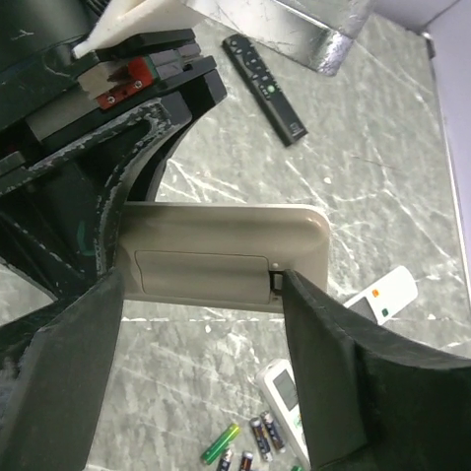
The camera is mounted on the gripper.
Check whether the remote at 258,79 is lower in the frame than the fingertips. no
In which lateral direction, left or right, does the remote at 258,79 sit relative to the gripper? right
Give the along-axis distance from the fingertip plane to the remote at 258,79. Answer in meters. ~0.369 m
